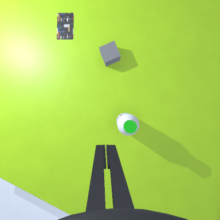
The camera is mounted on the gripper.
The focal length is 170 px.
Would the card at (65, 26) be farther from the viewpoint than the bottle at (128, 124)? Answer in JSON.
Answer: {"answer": true}
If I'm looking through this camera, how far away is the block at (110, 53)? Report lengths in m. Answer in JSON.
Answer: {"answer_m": 0.483}
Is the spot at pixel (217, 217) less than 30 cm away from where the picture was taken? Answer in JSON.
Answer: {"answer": false}
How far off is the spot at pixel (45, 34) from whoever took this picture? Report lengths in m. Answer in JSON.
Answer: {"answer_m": 0.533}
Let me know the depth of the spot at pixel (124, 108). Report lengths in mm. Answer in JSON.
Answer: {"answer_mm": 532}
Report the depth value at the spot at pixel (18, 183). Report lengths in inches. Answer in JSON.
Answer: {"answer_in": 21.2}
